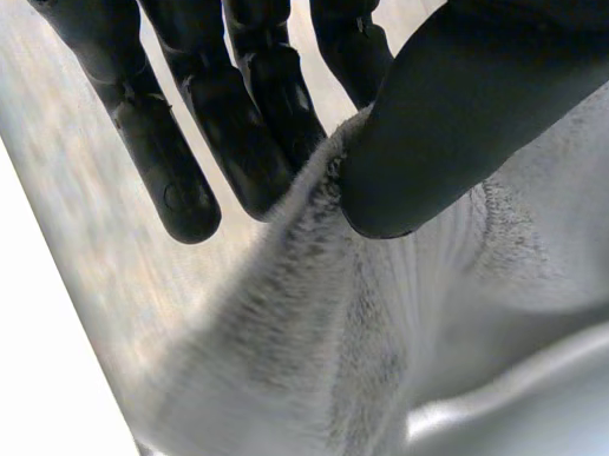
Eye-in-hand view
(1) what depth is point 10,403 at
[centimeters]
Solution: 49.4 cm.
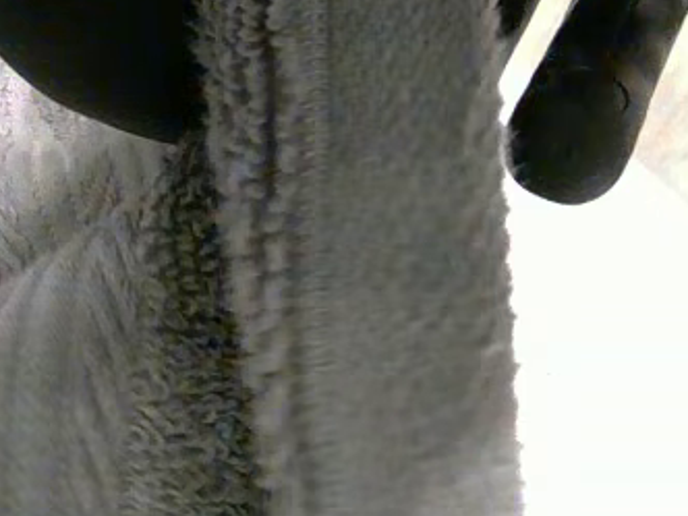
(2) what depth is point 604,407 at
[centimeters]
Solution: 37.9 cm.
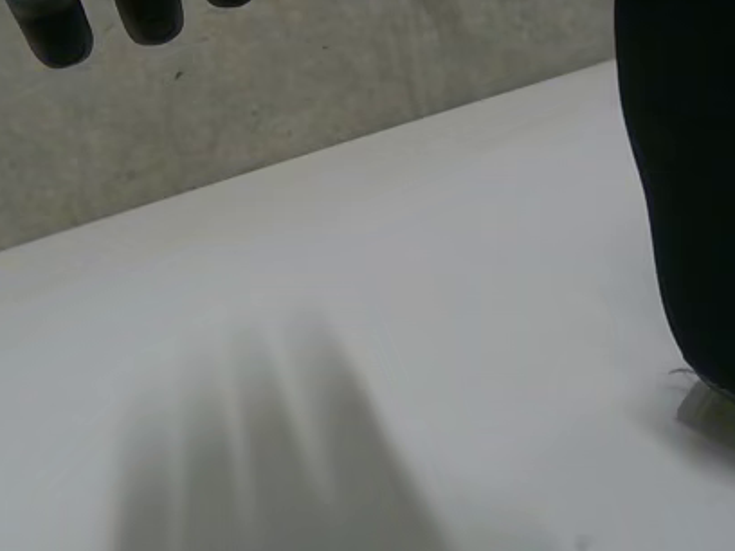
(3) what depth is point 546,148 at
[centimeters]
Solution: 48.3 cm.
